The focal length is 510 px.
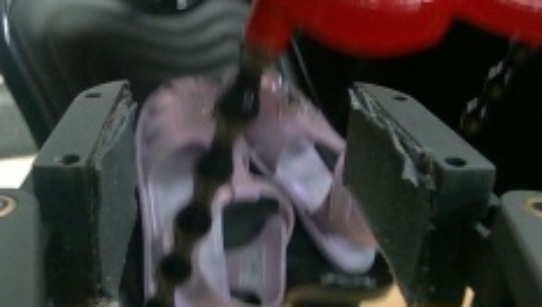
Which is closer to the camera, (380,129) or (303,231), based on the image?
(380,129)

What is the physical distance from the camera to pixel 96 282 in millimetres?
82

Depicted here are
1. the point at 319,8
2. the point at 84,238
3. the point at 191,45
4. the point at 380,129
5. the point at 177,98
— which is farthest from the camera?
the point at 191,45

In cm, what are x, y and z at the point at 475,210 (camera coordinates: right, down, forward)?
(3.1, 0.9, 8.3)

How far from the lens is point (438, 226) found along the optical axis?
0.274 feet

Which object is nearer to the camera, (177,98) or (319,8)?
(319,8)

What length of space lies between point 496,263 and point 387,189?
25 millimetres

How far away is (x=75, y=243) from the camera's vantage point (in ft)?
0.258

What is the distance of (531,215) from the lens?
0.247 ft

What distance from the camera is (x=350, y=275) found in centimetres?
37.3

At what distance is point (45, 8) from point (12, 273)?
31.1cm

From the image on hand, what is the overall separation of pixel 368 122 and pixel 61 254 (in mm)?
63

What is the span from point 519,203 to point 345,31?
9.5cm

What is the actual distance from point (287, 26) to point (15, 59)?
206mm

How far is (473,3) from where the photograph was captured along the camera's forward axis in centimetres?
25.6

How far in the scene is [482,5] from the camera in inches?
10.19

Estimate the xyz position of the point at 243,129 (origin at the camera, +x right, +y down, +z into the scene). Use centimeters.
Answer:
(-1.1, -0.9, 18.3)

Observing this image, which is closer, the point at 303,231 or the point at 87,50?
the point at 87,50

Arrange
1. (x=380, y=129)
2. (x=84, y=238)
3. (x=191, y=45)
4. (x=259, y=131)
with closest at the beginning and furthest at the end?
(x=84, y=238), (x=380, y=129), (x=259, y=131), (x=191, y=45)

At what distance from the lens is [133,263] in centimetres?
28.1

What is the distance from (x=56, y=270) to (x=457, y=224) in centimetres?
6.5

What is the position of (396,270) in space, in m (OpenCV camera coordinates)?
(0.022, 0.021, 0.095)

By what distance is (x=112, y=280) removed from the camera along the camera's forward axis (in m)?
0.089
